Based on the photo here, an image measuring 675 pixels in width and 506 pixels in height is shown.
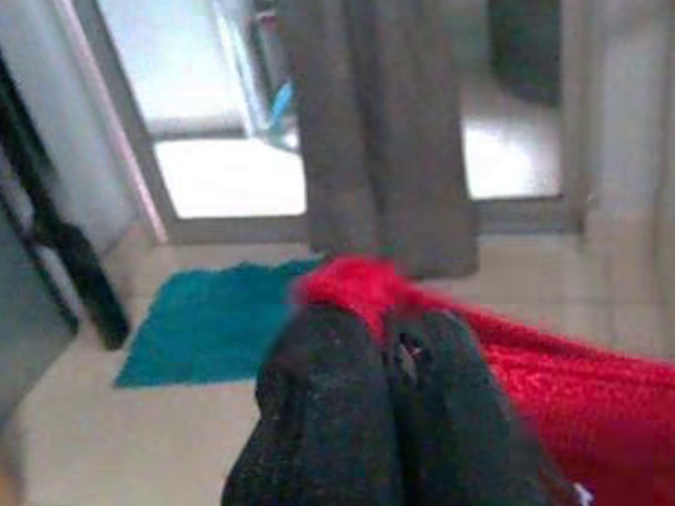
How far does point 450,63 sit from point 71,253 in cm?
71.0

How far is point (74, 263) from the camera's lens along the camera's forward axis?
4.182 feet

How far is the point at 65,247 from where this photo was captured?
1263mm

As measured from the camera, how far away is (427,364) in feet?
0.255

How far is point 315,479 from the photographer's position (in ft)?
0.200

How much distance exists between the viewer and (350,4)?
1.042 metres

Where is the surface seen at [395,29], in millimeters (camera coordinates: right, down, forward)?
(80, -312, 1048)

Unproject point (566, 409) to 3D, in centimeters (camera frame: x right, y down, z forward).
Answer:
(3.1, 2.2, 10.2)

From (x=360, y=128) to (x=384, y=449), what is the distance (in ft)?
3.548

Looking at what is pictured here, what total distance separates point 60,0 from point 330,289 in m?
1.377

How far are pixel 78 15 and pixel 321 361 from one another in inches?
55.33

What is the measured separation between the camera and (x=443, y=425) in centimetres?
6.8

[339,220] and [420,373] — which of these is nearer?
[420,373]

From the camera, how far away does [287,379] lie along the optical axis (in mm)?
73

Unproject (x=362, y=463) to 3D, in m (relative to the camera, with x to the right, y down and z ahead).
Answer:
(0.002, 0.018, 0.062)

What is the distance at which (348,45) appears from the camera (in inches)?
41.85

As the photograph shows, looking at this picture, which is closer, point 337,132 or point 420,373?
point 420,373

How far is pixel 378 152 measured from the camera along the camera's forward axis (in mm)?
1154
